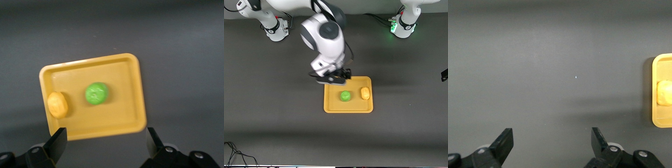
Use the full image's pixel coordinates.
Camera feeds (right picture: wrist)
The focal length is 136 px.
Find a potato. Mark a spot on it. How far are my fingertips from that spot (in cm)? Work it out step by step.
Where the fingertips would meet: pixel (552, 136), depth ≈ 16.4 cm
Potato: pixel (665, 92), depth ≈ 46.1 cm
Forward = object depth − fingertip depth = 46.1 − 16.4 = 29.7 cm
Right of the fingertips ≈ 36.8 cm
Down from the fingertips ≈ -3.8 cm
Total distance = √(forward² + right² + down²) = √(29.7² + 36.8² + (-3.8)²) = 47.4 cm
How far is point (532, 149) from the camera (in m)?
0.549
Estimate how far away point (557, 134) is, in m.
0.537
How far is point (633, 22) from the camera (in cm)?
47.4
